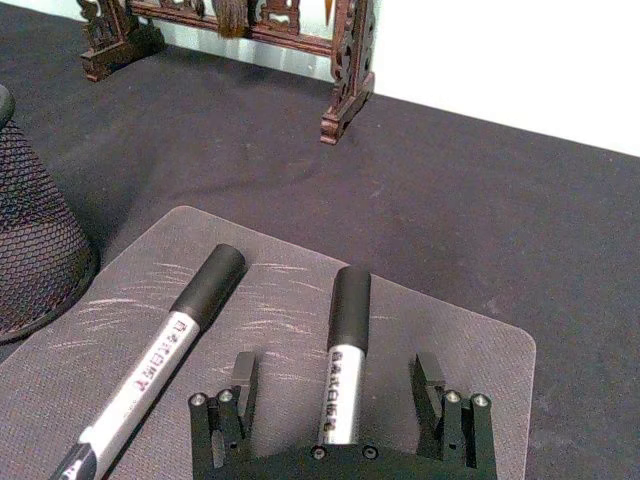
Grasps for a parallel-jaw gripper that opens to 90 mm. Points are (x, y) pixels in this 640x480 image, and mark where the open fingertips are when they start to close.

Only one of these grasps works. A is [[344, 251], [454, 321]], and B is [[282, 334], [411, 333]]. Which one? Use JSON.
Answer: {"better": "B", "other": "misses"}

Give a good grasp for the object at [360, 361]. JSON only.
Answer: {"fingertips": [[303, 345], [389, 355]]}

